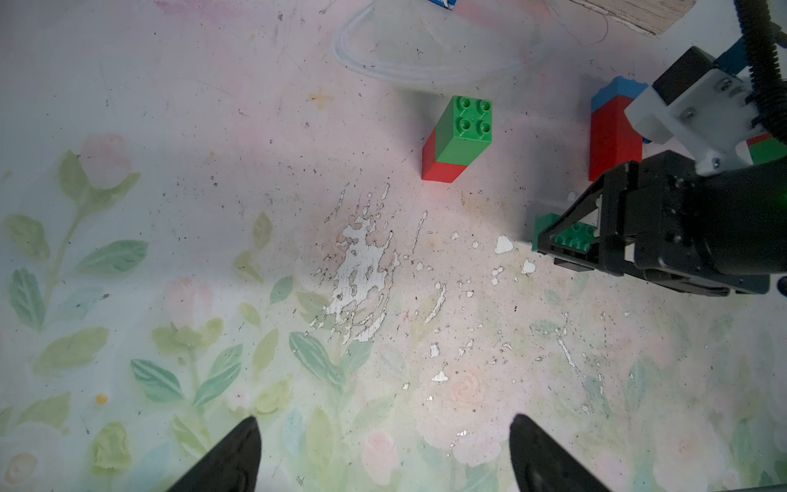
State the up/down offset of the green brick at pixel (463, 130) from the gripper's pointing line in the gripper's frame. Measure in centimeters.
Answer:
up: 7.8
How far apart sideways are the gripper tips and the green brick at pixel (463, 130), and in what direction? Measure in centimeters.
Answer:
right: 5.8
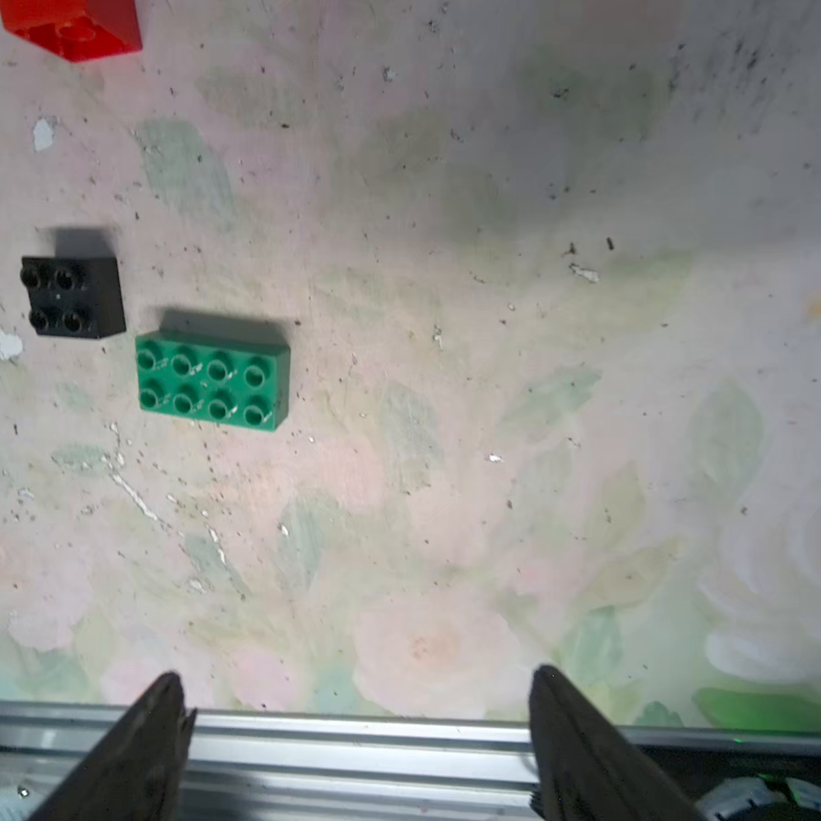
State the up/down offset of the green brick from the gripper's pointing line in the gripper's frame. Measure in centimeters.
Answer:
up: 1.6
How far apart sideways are the gripper tips and the green brick, and in what direction? Measure in centimeters.
Answer:
left: 5.7
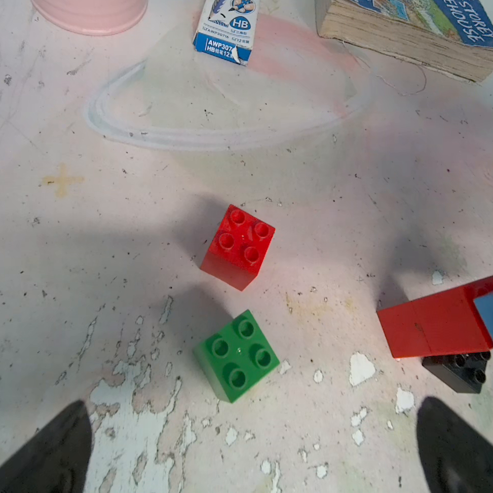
How far apart sideways are the gripper tips and the green square brick at pixel (235, 356), and in what direction? Measure in centimeters.
Answer:
left: 0.9
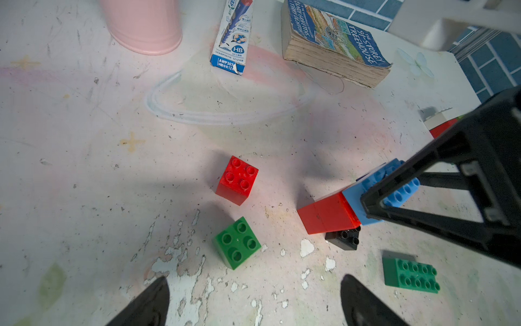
How far apart sideways are the gripper tips and the blue brick at pixel (359, 188), and in what direction? Measure in centimeters.
Answer:
right: 8.3
